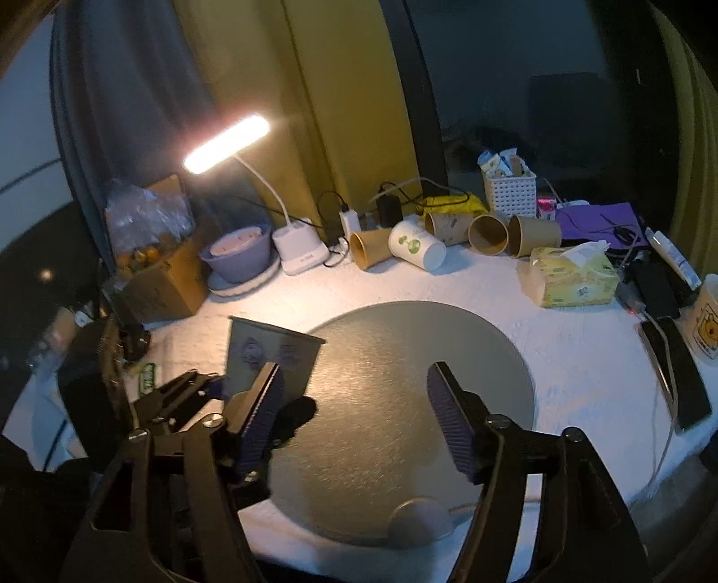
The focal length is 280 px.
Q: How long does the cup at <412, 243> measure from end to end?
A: around 0.101m
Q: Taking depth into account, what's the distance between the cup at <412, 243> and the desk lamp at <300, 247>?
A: around 0.250m
